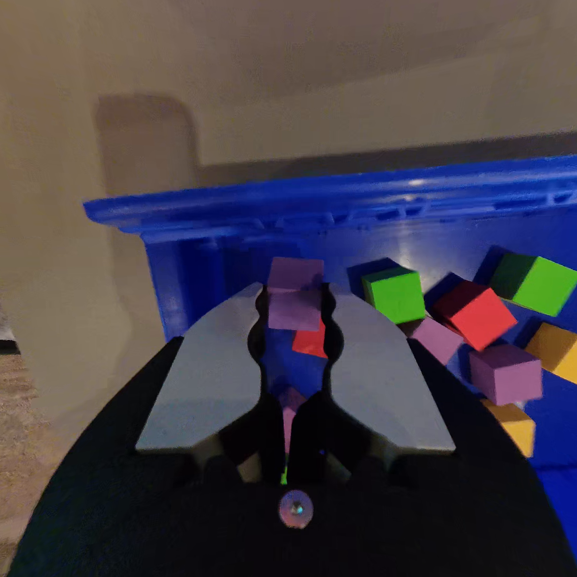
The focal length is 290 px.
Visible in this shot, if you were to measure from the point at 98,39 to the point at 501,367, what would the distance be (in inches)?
10.65

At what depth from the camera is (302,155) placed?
0.165 metres

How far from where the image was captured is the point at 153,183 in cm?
17.0

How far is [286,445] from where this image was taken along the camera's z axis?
0.167 metres

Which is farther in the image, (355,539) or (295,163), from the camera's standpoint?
(295,163)

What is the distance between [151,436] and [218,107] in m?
0.160

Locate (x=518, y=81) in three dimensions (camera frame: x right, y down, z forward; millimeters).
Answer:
(117, -105, 154)

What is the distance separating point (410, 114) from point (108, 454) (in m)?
0.189

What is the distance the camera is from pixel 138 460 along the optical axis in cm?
5.9

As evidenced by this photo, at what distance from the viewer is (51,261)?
0.181m

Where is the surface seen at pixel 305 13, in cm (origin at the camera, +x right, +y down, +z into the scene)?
(0.8, -13.3, 15.2)

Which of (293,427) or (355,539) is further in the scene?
(293,427)

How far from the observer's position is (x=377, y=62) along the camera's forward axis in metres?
0.155

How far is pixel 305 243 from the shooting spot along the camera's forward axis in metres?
0.171

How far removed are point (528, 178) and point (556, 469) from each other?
0.799ft

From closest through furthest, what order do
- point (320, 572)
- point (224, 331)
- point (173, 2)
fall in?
1. point (320, 572)
2. point (224, 331)
3. point (173, 2)

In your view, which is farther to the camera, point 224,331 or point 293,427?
point 293,427

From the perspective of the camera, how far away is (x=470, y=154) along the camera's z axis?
0.530 ft

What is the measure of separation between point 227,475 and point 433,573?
0.037 m

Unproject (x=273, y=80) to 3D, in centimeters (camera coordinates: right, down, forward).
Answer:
(-0.7, -10.6, 15.8)

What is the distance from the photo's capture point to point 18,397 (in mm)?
1025

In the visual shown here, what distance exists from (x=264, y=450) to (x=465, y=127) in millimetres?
200

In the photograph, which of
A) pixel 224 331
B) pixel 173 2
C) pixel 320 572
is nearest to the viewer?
pixel 320 572
